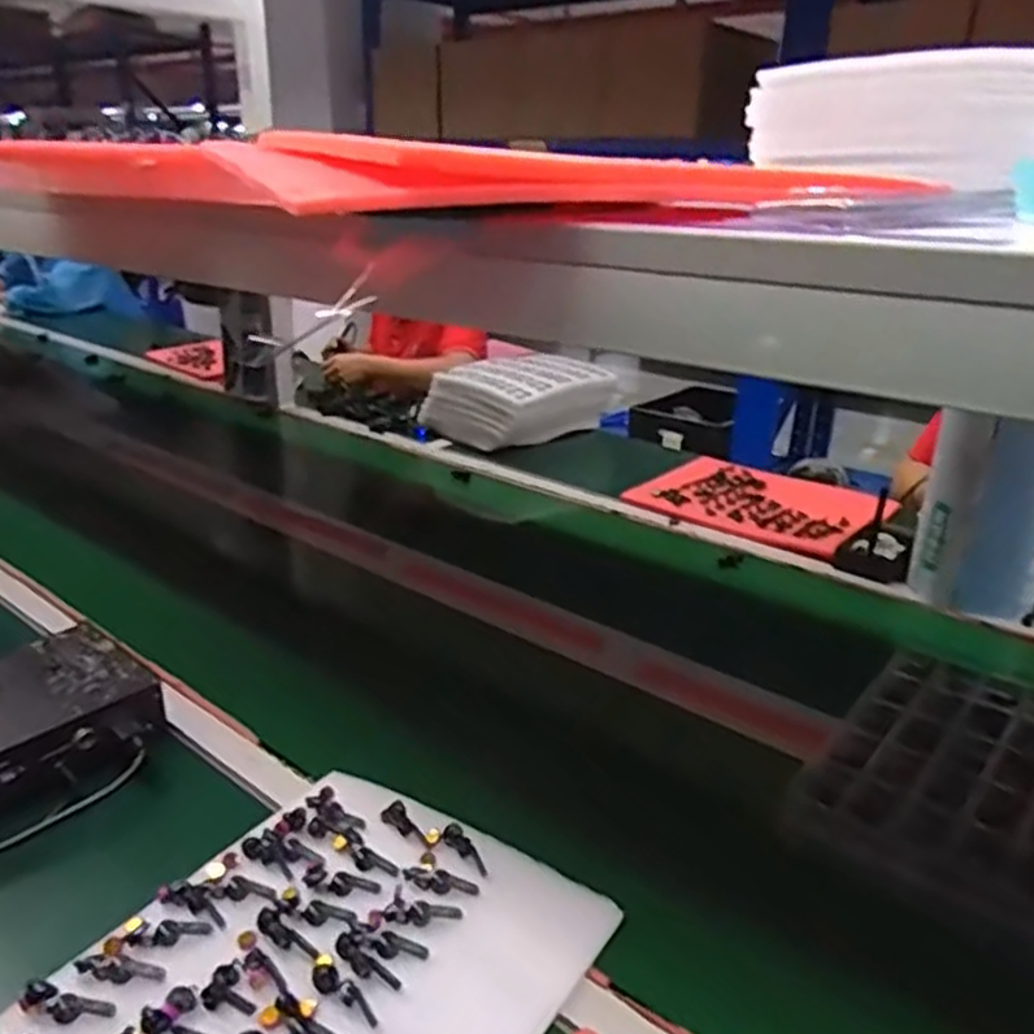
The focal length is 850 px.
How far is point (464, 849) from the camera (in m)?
0.622
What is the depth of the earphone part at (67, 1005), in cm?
50.5
